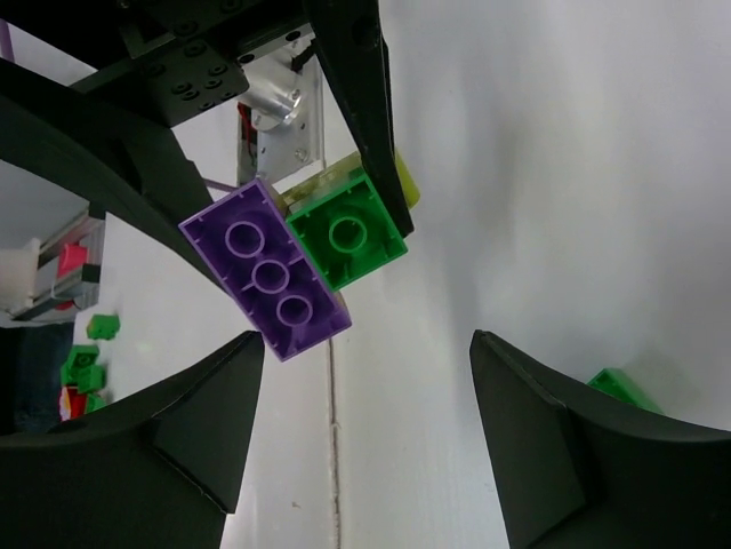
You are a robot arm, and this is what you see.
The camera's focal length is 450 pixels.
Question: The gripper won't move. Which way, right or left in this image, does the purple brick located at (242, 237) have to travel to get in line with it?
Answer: Right.

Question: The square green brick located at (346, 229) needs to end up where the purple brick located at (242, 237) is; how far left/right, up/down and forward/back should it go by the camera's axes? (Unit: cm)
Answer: Left by 3.7 centimeters, then down by 0.3 centimeters, then back by 0.5 centimeters.

